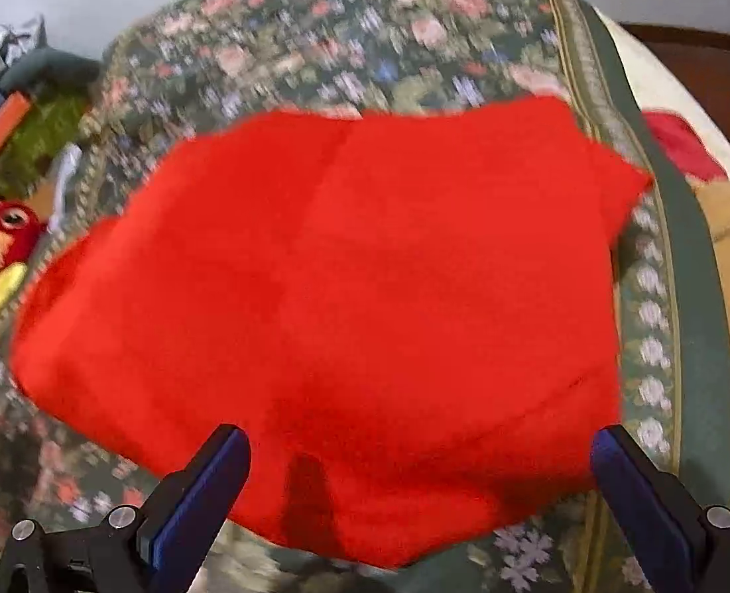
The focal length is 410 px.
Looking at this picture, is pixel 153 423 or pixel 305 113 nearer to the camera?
pixel 153 423

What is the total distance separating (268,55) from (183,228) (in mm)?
333

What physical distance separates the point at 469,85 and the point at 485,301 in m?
0.193

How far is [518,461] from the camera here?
0.376 feet

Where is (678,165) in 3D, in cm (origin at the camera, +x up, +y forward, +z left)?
(10.1, 22.4, -22.5)

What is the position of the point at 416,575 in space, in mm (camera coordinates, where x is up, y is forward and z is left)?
(-97, 117, -15)

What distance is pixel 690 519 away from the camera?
0.052 metres

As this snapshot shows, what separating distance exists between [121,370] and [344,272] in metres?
0.117

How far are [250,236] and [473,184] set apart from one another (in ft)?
0.344

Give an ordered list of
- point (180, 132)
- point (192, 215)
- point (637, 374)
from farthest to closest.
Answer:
point (180, 132) → point (192, 215) → point (637, 374)

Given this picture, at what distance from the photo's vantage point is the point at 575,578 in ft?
0.350

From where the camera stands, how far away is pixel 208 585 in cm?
12.7

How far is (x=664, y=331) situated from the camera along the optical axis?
0.471 feet

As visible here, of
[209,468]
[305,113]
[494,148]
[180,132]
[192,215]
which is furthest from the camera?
[180,132]

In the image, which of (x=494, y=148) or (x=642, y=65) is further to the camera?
(x=642, y=65)

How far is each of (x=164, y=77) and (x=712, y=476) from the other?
26.30 inches

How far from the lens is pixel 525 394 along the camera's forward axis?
119 mm

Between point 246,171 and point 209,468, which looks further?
point 246,171

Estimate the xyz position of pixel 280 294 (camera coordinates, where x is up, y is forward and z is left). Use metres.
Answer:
(0.001, 0.168, 0.035)

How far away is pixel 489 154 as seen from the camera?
0.175 metres

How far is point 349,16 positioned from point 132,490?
45.7cm

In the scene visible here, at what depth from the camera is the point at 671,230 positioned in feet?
0.533

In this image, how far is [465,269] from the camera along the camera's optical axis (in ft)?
0.486
